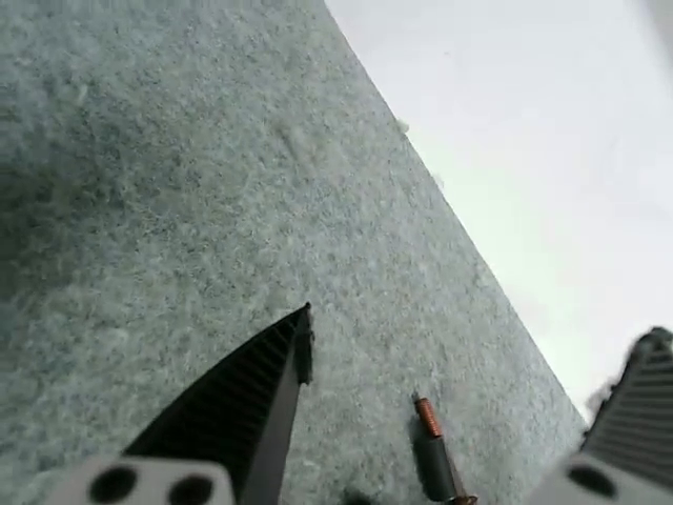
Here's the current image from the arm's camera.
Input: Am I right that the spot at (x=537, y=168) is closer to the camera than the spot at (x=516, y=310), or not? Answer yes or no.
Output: yes
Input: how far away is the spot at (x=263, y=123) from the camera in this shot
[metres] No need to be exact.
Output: 0.28 m
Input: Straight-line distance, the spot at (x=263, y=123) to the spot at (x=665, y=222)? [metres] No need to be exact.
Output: 0.34 m
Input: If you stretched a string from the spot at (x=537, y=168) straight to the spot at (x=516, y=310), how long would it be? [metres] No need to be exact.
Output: 0.15 m
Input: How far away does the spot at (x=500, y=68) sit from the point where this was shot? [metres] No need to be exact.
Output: 0.39 m
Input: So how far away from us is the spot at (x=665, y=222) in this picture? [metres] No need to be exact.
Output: 0.40 m
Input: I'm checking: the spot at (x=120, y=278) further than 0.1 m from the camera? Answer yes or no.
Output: yes
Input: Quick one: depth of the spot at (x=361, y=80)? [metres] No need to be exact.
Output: 0.40 m
